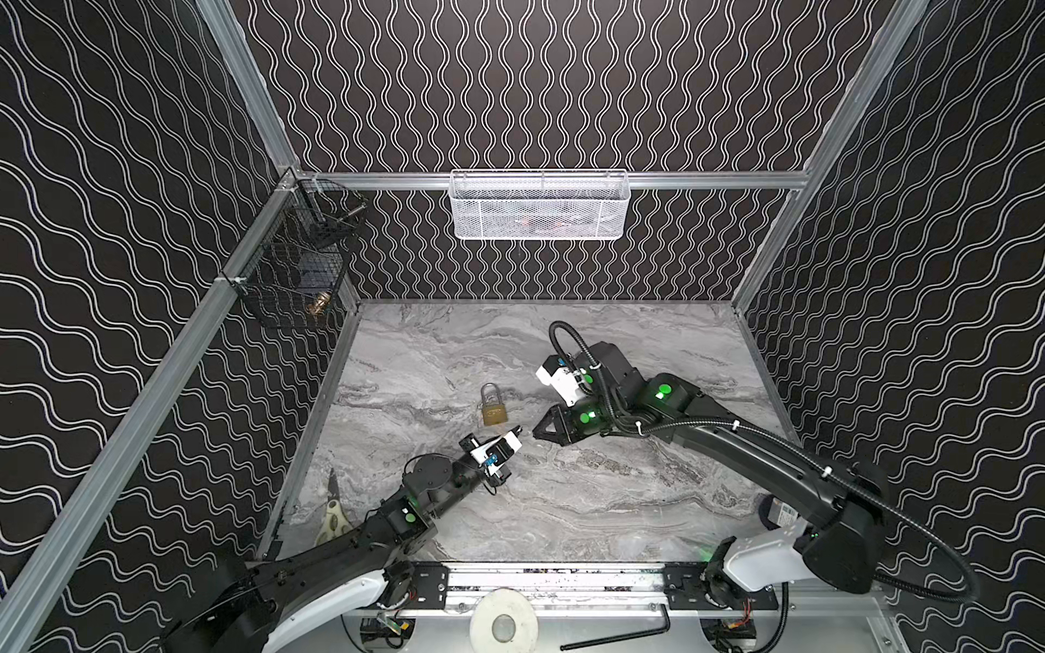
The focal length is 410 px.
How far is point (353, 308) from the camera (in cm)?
125.3
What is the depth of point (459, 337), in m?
1.150
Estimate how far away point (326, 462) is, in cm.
91.6
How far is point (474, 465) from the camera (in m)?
0.681
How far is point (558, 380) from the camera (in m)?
0.679
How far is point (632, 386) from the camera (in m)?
0.577
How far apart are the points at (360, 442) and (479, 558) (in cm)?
38.3
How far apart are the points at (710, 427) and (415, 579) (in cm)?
61.8
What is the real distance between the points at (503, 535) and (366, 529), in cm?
33.0
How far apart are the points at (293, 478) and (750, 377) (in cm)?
115.6
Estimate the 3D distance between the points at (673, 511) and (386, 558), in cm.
58.2
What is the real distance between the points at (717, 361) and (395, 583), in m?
0.914
